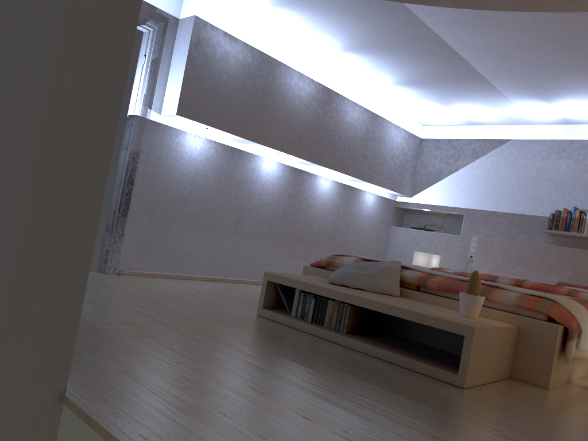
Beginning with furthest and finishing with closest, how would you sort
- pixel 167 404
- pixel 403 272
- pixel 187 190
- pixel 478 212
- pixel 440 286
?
pixel 478 212 > pixel 187 190 > pixel 403 272 > pixel 440 286 > pixel 167 404

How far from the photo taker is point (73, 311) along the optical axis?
5.01 feet

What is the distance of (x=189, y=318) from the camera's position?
2.96 meters

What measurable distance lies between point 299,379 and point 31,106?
1.43 m

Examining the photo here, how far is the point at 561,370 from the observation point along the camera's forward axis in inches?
117

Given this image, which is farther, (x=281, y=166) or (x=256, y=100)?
(x=281, y=166)

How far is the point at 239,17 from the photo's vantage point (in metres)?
4.49

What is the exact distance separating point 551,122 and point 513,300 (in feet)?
11.7

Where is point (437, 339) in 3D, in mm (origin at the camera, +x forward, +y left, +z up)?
(3179, -898, -740)

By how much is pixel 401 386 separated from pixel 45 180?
1.72 meters

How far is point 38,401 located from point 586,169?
581 cm

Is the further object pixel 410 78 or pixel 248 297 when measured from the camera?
pixel 410 78

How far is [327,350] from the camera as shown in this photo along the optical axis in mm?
2786

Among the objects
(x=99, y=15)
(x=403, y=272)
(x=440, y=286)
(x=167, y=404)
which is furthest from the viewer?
(x=403, y=272)

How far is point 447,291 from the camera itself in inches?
133

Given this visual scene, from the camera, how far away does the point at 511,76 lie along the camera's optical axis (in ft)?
15.3

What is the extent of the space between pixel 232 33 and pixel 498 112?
10.5 feet

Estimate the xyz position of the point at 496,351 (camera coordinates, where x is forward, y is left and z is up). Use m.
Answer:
(2.74, -1.09, -0.70)

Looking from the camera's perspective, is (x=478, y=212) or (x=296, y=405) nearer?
(x=296, y=405)

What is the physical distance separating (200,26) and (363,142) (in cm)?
252

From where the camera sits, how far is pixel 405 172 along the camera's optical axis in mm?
6809

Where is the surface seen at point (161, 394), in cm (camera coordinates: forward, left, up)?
(167, 44, -57)

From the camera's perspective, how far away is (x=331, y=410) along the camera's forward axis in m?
1.82
